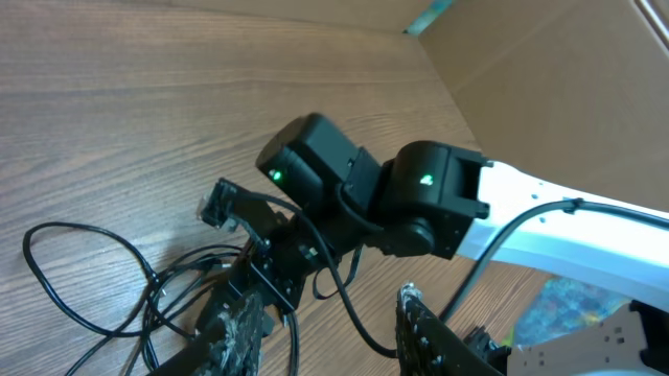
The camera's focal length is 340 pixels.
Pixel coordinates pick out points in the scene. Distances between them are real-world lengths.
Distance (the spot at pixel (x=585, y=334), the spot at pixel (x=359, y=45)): 74.4 cm
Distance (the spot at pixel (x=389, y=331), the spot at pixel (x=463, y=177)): 38.6 cm
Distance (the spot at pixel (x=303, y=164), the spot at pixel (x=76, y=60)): 40.1 cm
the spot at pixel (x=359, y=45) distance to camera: 84.9 cm
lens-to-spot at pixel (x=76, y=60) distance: 44.9 cm
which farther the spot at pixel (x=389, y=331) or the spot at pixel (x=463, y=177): the spot at pixel (x=389, y=331)
